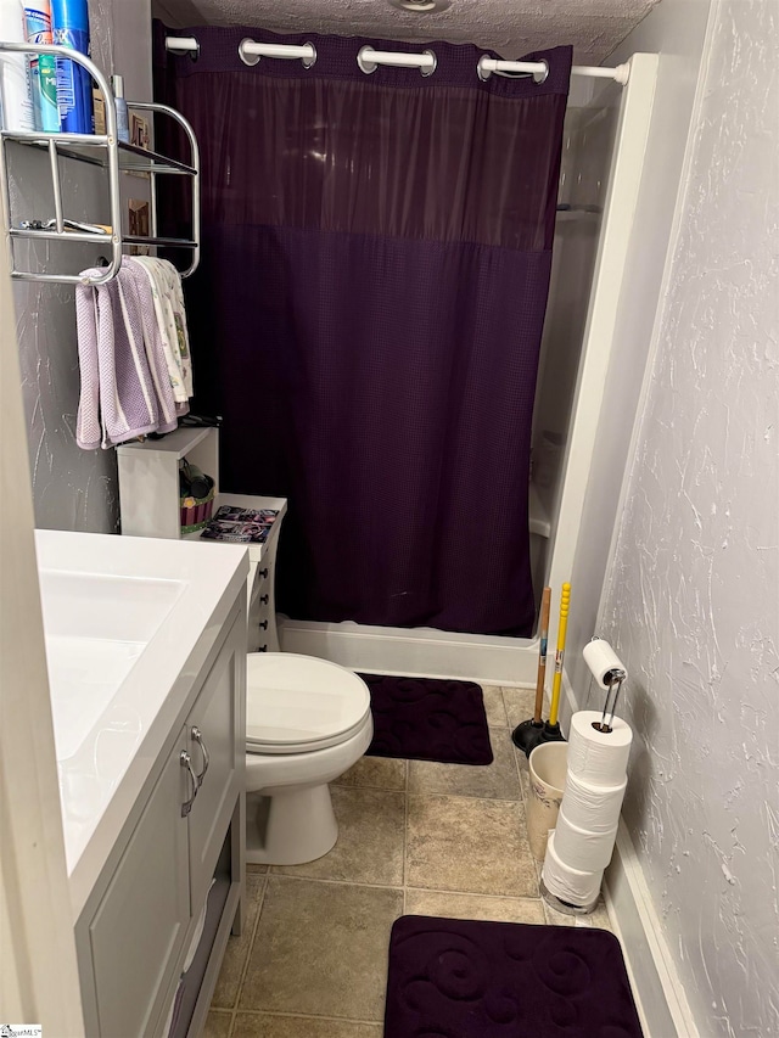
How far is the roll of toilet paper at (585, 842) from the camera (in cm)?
179.1
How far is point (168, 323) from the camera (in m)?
1.800
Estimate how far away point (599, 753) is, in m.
1.725
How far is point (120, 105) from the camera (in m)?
1.590
